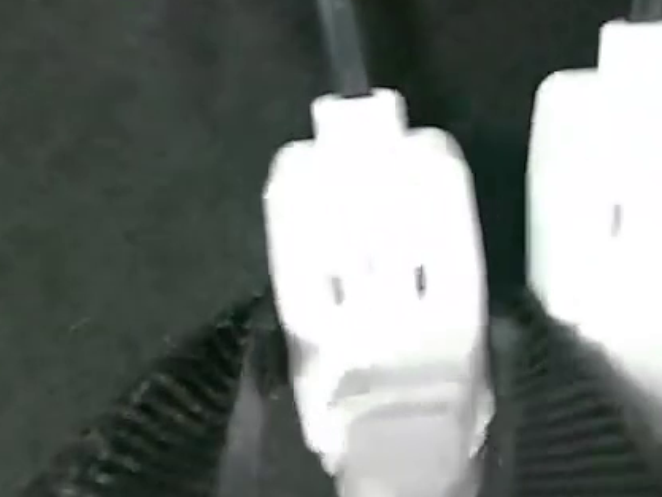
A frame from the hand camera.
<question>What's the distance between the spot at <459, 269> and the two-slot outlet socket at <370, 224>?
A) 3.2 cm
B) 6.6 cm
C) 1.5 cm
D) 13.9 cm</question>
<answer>C) 1.5 cm</answer>
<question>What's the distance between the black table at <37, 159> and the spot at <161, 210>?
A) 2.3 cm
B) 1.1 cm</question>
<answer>A) 2.3 cm</answer>
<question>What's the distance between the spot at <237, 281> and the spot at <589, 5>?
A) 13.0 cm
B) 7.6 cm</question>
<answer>B) 7.6 cm</answer>
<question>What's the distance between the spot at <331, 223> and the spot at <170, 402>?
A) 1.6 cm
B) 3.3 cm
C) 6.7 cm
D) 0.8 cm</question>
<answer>B) 3.3 cm</answer>
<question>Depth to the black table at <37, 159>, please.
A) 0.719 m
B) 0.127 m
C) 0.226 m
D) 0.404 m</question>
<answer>B) 0.127 m</answer>
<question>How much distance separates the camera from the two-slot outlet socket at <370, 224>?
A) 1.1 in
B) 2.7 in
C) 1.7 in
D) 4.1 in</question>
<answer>D) 4.1 in</answer>
